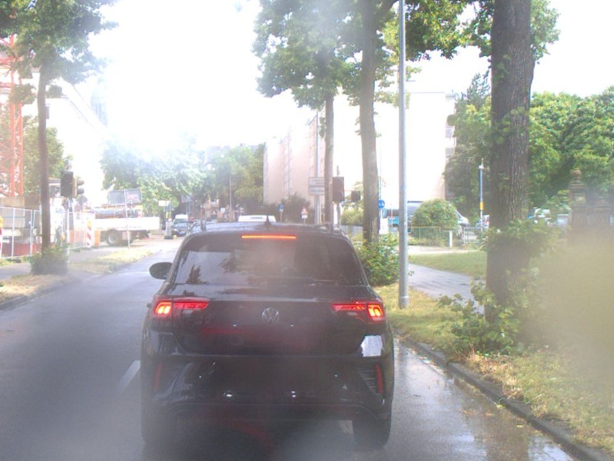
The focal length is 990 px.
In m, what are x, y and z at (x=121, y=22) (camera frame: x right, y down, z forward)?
(-4.74, -5.05, 24.99)

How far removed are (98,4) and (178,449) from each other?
51.4 feet

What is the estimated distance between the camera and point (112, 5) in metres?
20.0

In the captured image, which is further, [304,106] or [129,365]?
[304,106]

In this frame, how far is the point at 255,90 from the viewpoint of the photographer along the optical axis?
37.5 m

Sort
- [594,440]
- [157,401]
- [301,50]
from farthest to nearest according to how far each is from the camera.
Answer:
[301,50] → [594,440] → [157,401]

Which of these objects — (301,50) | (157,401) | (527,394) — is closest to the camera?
(157,401)

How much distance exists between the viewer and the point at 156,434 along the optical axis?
20.6 ft

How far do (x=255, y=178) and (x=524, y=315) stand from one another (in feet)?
99.8

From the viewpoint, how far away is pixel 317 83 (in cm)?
3612

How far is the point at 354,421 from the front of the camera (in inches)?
244

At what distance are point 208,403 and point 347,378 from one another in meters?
0.91

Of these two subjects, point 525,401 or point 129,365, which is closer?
point 129,365

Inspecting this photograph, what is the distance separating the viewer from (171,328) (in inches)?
251

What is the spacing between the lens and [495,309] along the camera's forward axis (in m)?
11.3

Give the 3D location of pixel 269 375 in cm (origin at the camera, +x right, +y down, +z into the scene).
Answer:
(-24, 88, 624)

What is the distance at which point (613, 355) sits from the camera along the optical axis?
424 inches

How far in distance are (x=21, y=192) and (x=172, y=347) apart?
50.8 m

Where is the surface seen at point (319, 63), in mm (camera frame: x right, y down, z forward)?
(431, -5621, 34973)

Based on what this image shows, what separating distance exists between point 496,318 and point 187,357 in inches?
233

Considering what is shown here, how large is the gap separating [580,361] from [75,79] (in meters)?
17.6

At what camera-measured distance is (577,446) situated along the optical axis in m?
7.07
